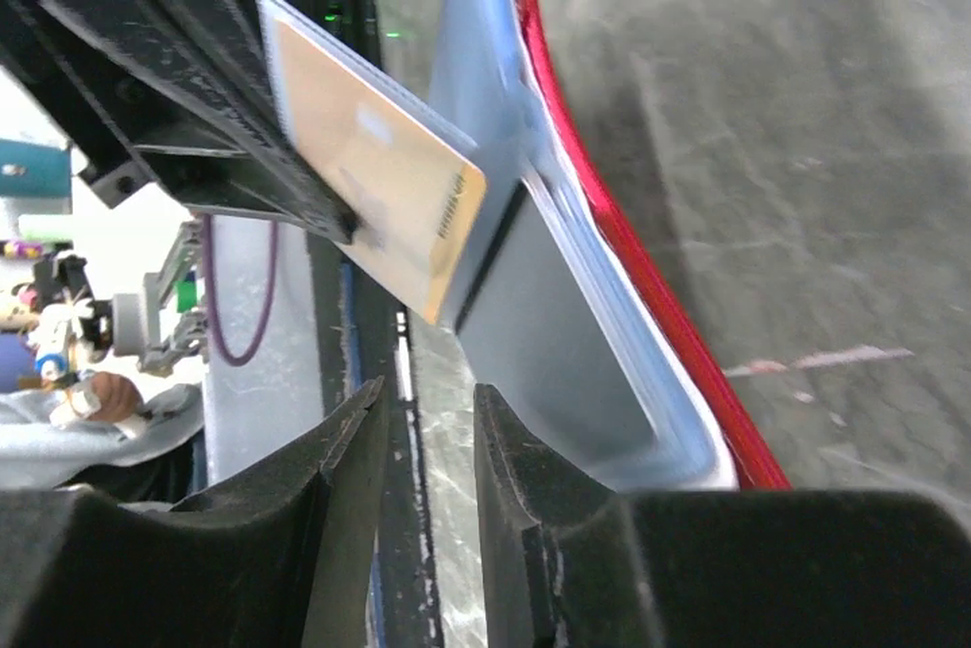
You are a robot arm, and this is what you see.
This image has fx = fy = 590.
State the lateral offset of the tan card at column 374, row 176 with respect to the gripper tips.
Best guess: 1.3 centimetres to the left.

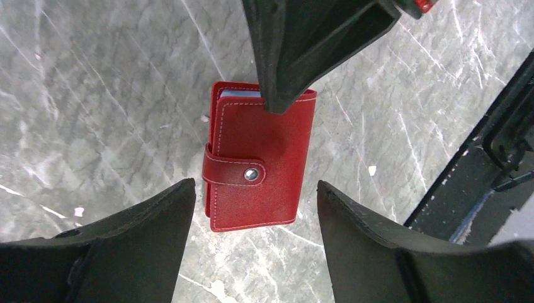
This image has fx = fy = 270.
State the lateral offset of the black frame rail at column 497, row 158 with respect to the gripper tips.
Best guess: 25.5 centimetres to the right.

